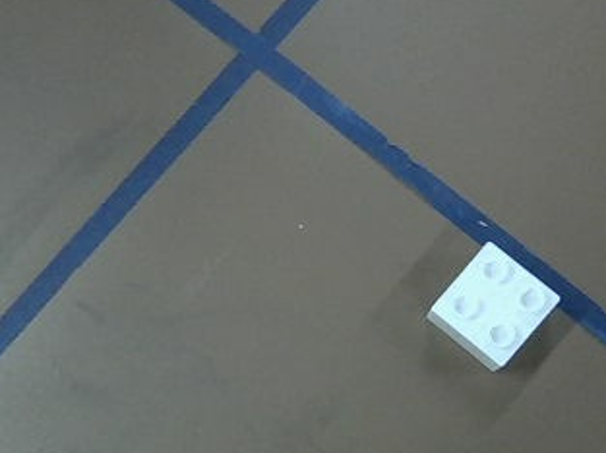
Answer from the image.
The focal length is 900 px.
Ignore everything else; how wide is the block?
32 mm
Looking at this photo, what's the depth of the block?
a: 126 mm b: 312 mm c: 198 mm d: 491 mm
b
